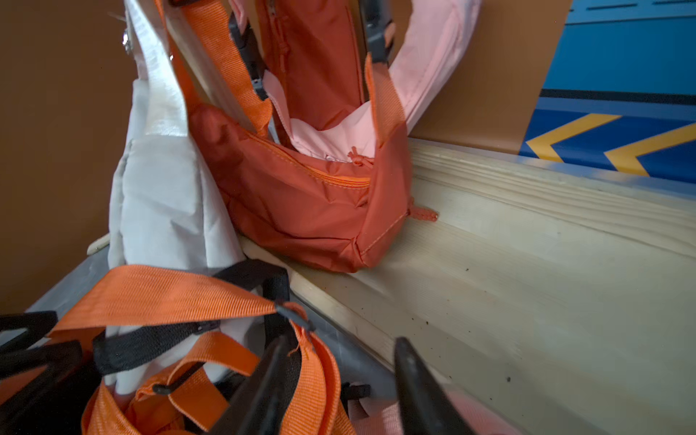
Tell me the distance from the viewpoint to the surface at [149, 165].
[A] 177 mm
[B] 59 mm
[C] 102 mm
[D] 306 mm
[A] 177 mm
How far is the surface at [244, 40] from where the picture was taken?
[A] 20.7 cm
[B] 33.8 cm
[A] 20.7 cm
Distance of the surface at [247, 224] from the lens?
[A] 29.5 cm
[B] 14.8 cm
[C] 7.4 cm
[A] 29.5 cm
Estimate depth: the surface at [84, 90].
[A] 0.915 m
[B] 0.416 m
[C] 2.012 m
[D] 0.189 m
[B] 0.416 m
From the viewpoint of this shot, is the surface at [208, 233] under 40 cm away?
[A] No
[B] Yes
[B] Yes
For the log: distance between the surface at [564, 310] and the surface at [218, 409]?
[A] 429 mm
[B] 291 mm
[B] 291 mm
